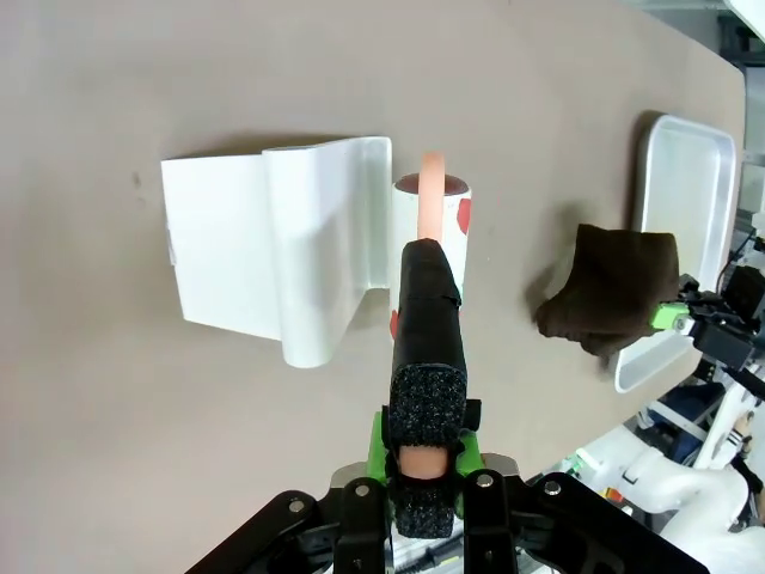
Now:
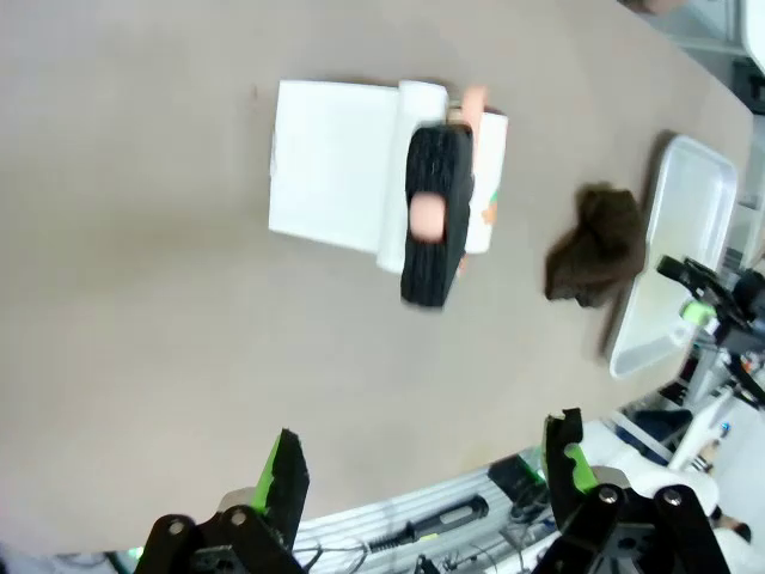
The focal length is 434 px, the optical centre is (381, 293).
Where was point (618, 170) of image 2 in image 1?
[595, 171]
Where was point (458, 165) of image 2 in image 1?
moved
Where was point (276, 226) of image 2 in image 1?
[190, 318]
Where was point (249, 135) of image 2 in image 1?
[141, 226]
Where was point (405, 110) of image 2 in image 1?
[271, 184]
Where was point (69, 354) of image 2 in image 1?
[31, 455]
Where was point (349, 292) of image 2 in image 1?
[289, 365]
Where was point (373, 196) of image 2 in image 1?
[267, 282]
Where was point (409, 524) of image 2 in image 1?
[428, 549]
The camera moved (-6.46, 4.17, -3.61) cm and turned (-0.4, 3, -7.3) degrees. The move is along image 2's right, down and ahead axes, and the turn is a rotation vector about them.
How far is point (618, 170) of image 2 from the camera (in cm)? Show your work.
In image 1: (595, 171)
Lens distortion: too large to triangulate
Depth ≈ 43.7 cm
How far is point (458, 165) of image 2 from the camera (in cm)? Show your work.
In image 1: it moved, so can't triangulate
Depth ≈ 16.6 cm
